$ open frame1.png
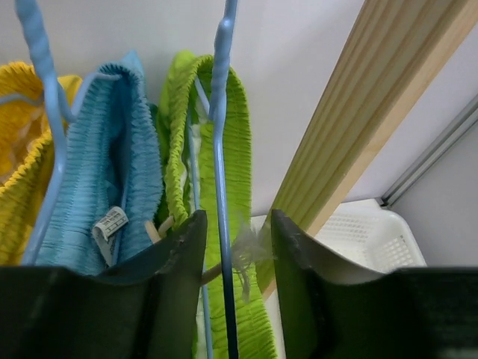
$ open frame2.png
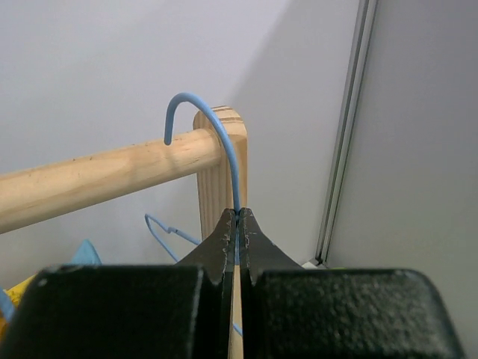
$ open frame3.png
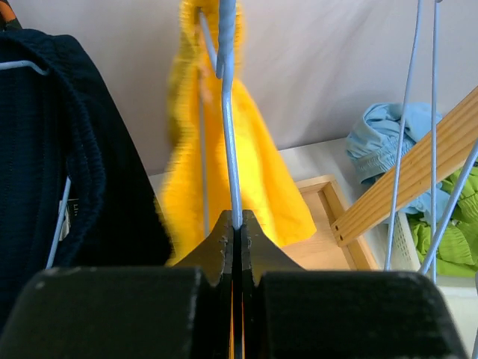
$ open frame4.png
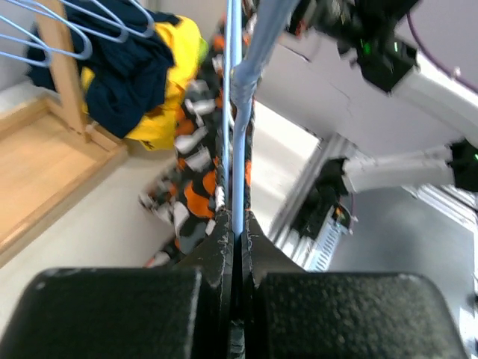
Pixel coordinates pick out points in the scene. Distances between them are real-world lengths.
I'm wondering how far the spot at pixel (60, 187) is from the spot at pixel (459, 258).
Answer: 101.2 centimeters
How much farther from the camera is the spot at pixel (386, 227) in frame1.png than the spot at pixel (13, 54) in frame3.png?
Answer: 43.9 centimeters
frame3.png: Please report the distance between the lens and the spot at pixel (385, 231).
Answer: 60.4 centimeters
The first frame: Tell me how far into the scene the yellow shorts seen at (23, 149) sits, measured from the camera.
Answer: 19.6 centimeters
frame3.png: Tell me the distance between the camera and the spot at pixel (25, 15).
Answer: 29.8 centimeters
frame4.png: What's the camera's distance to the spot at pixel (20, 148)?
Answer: 61.9 centimeters
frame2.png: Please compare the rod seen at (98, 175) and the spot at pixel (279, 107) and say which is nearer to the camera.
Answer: the rod seen at (98, 175)
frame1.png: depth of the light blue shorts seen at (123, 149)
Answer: 20.2 centimeters
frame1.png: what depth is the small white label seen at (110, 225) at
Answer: 17.9 centimeters
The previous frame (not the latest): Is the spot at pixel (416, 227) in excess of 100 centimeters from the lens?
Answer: no
